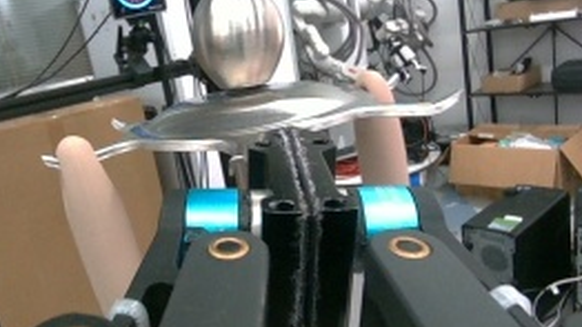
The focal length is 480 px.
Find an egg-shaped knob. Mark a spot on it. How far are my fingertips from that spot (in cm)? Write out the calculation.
Where the fingertips would meet: pixel (276, 180), depth ≈ 11.2 cm
Egg-shaped knob: pixel (238, 30), depth ≈ 15.7 cm
Ahead = object depth - fingertip depth = 15.7 - 11.2 = 4.5 cm
Right of the fingertips ≈ -0.9 cm
Down from the fingertips ≈ -4.6 cm
Straight-line distance = sqrt(ahead^2 + right^2 + down^2) = sqrt(4.5^2 + (-0.9)^2 + (-4.6)^2) = 6.5 cm
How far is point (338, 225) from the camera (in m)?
0.082
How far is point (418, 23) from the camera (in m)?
3.048
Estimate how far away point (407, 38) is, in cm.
295.0
